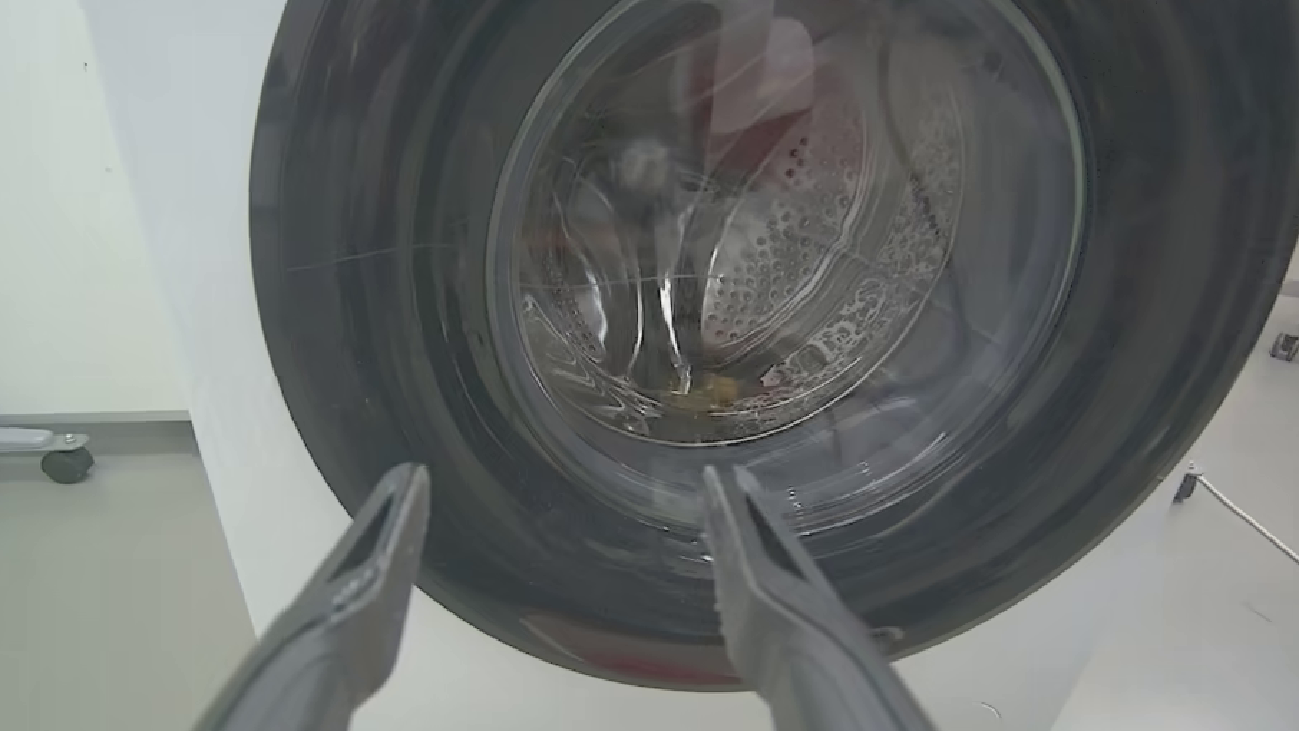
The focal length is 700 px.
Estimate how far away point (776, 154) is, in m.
0.345
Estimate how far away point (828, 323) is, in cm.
40.6
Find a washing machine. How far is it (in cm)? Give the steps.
Location: (638, 198)
Edges: (188, 382), (1230, 382)
Size in the image = 1230 − 188 = 1042 px
Physical size ≈ 55.9 cm
Depth = focal length × physical size ÷ size in the image = 700 × 55.9 ÷ 1042 = 37.6 cm
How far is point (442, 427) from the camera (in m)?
0.364
